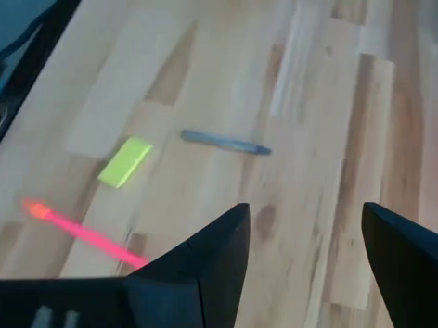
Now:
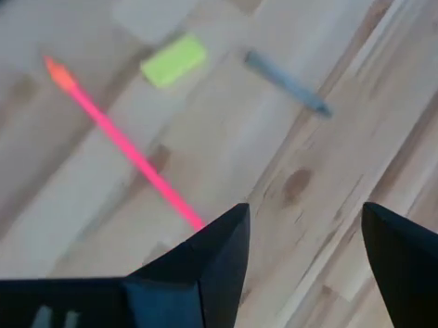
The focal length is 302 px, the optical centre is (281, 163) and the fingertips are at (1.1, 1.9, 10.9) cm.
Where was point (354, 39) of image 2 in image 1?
[265, 86]
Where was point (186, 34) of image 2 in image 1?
[129, 138]
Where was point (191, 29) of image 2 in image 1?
[132, 133]
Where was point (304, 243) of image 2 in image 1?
[295, 269]
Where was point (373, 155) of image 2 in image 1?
[323, 168]
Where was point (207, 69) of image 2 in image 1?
[155, 157]
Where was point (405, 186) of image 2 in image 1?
[366, 181]
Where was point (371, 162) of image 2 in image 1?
[325, 175]
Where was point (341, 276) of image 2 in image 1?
[344, 289]
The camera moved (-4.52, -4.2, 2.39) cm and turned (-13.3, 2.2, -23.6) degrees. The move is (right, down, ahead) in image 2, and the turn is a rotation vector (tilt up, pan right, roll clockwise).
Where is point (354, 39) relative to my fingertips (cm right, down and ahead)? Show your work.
In image 1: (265, 86)
Lens distortion: small
With the camera's turn undone = (265, 86) rotated by (13.3, -2.2, 23.6) degrees = (302, 5)
Parallax in x = 302 - 354 = -52 px
Pixels from centre = 302 - 281 = 21 px
Depth = (focal length * move right - pixels from centre * move ahead) / parallax = (302 * (-4.52) - 21 * 2.39) / (-52) = (-1365.04 - 50.19) / (-52) = -1415.23 / (-52) = 27.2 cm
Right of the camera: about 6.7 cm
Down from the camera: about -11.4 cm
Offset = (right, down, depth) - fingertips = (6.7, -11.4, 27.2) - (1.1, 1.9, 10.9) = (5.6, -13.3, 16.3) cm
Is that point where the fingertips would close? no
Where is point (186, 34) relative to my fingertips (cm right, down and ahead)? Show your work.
In image 1: (129, 138)
Lens distortion: small
With the camera's turn undone = (129, 138) rotated by (13.3, -2.2, 23.6) degrees = (143, -3)
Parallax in x = 143 - 186 = -43 px
Pixels from centre = 143 - 281 = -138 px
Depth = (focal length * move right - pixels from centre * move ahead) / parallax = (302 * (-4.52) - (-138) * 2.39) / (-43) = (-1365.04 - (-329.82)) / (-43) = -1035.22 / (-43) = 24.1 cm
Right of the camera: about -7.6 cm
Down from the camera: about -10.5 cm
Offset = (right, down, depth) - fingertips = (-7.6, -10.5, 24.1) - (1.1, 1.9, 10.9) = (-8.7, -12.4, 13.2) cm
Is that point where the fingertips would close? no
